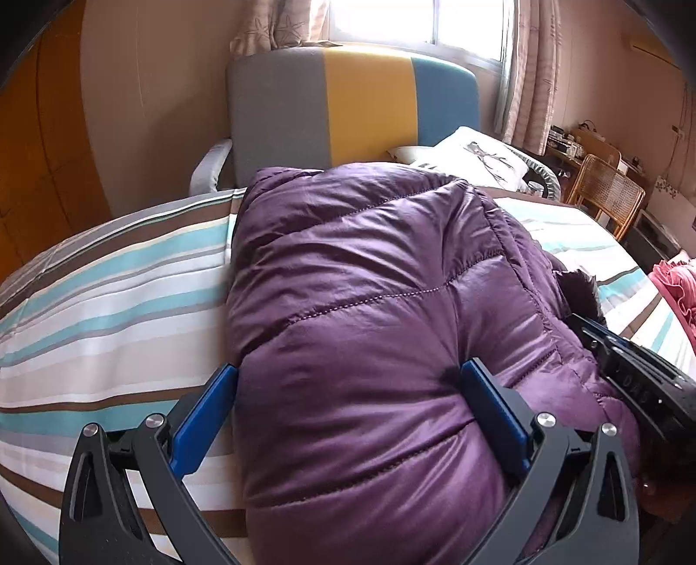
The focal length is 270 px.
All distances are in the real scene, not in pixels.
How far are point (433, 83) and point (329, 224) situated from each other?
120.1 centimetres

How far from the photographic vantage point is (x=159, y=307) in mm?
188

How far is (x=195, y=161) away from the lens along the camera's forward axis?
1126mm

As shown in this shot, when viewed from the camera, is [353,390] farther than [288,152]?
No

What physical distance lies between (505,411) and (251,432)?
9.4cm

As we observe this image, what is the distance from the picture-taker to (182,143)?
103.9 centimetres

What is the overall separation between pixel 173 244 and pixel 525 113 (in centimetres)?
177.6

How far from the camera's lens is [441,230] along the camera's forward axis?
0.14 metres

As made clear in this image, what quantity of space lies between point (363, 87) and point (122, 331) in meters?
1.09

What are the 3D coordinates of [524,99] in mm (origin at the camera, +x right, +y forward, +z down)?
(1018, 986, -1109)

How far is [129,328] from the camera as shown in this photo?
0.554ft

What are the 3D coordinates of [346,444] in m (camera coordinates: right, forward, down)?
(-0.001, 0.077, 0.051)

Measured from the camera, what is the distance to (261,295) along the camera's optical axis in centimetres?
12.1

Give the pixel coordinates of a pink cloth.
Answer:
[679,287]

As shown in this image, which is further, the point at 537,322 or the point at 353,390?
the point at 537,322

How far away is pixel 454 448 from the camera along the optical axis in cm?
7.5

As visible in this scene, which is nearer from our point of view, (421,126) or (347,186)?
(347,186)

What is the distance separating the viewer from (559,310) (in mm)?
146
